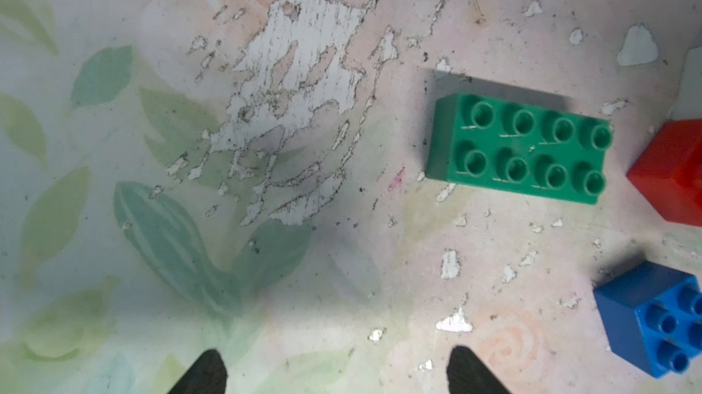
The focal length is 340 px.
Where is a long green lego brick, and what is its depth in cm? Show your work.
Pixel: (512, 146)
Edge pixels: (433, 133), (603, 161)
Apparent size = √((603 - 433)² + (161 - 133)²) = 172 px
Actual size ≈ 6.6 cm
Depth = focal length · actual size / apparent size = 340 · 6.6 / 172 = 13.0 cm
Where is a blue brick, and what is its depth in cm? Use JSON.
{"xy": [653, 303], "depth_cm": 13.8}
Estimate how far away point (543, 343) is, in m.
0.152
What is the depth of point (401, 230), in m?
0.141
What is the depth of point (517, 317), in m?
0.150
